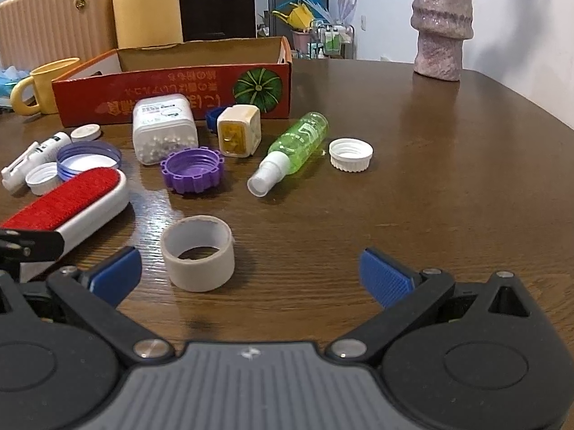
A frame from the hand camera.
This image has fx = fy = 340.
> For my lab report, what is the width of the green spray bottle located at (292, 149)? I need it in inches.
1.3 inches
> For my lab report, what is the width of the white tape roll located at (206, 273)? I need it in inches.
1.5 inches
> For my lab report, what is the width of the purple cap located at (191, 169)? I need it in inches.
2.0 inches
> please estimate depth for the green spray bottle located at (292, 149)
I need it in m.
0.288 meters
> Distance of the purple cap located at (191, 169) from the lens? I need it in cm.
28.8 centimeters
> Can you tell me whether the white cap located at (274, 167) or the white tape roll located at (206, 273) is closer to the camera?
the white tape roll
